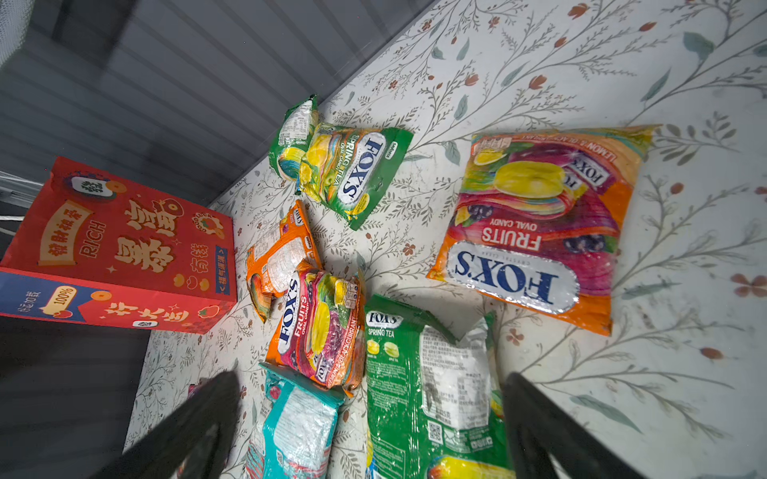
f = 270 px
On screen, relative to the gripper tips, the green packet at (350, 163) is higher.
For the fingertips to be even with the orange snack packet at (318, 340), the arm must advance 5.9 inches.
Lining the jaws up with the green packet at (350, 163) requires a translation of 1.2 inches to the left and 0.4 inches up.
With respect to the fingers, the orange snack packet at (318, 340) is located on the left.
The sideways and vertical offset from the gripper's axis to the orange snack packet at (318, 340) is 2.4 inches to the left and 5.4 inches down.
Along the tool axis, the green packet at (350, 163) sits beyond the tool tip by 11.3 inches.
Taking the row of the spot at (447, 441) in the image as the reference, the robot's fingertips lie above it.
